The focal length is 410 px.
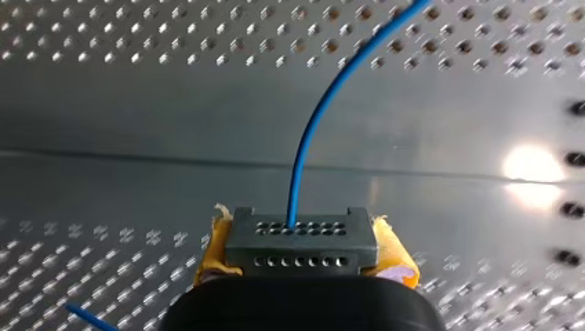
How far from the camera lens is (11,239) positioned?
308 millimetres

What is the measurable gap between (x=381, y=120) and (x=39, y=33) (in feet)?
0.80

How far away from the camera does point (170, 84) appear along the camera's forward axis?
279 mm

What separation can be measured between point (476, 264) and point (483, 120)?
0.289 feet

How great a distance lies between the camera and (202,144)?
0.916ft

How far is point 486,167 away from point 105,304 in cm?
27.5

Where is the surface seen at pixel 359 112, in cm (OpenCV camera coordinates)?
(4.1, -4.1, 26.1)

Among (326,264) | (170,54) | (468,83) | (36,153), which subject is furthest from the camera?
(36,153)

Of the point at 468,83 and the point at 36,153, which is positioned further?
the point at 36,153

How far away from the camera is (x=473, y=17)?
24.7cm

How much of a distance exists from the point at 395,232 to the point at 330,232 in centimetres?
15.3

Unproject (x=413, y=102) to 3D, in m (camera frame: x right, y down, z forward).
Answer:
(0.073, -0.046, 0.256)

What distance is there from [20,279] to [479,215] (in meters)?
0.33

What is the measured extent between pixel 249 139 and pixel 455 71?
0.443 ft

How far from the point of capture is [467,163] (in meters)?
0.25

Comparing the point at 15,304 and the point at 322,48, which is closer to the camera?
the point at 322,48

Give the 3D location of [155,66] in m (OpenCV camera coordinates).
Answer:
(-0.093, -0.074, 0.280)

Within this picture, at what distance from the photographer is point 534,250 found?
0.829 feet

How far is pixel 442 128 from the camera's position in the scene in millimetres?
255

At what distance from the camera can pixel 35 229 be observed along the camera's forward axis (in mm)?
304

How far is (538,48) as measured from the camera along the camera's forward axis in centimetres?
24.3

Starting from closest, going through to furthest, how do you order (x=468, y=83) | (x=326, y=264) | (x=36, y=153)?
(x=326, y=264) < (x=468, y=83) < (x=36, y=153)
